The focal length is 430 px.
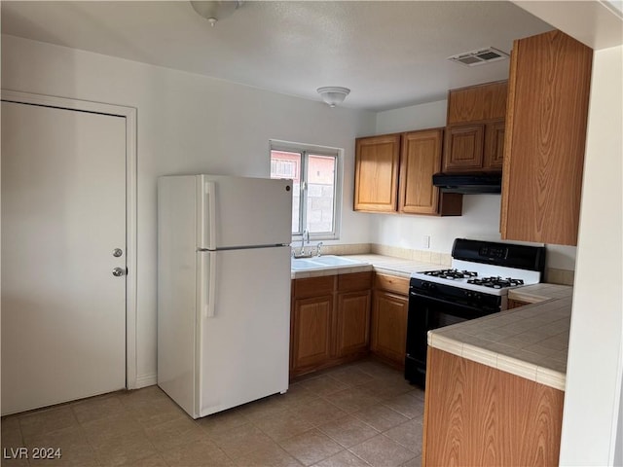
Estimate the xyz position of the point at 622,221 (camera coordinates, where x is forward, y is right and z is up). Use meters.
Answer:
(1.25, 0.89, 0.03)

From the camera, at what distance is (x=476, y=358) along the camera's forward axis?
1.64 metres

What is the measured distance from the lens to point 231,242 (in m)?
2.77

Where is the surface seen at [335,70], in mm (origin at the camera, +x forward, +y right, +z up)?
(3008, 165, 1128)

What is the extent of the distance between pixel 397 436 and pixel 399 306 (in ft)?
3.77

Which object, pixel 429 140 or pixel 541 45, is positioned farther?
pixel 429 140

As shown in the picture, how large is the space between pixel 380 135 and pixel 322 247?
3.92ft

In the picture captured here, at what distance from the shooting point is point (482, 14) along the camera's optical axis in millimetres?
2043

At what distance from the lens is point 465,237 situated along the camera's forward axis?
376 cm

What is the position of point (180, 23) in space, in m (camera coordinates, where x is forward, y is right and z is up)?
(2.31, -0.69, 1.11)

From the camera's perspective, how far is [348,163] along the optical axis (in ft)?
14.3

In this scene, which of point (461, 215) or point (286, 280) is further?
point (461, 215)

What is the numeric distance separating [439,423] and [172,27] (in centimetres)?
236

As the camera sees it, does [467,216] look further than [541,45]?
Yes

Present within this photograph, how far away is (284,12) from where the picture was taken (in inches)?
82.2

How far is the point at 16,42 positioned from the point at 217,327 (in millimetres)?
2106

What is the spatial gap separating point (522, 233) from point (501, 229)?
73 millimetres

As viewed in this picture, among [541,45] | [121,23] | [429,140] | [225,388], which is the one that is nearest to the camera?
[541,45]

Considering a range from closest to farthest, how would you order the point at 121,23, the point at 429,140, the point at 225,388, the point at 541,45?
the point at 541,45 → the point at 121,23 → the point at 225,388 → the point at 429,140

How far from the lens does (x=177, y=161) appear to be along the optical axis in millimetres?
3281

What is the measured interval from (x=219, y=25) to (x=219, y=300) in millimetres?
1587

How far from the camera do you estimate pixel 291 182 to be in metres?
3.03

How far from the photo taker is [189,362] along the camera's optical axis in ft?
9.26
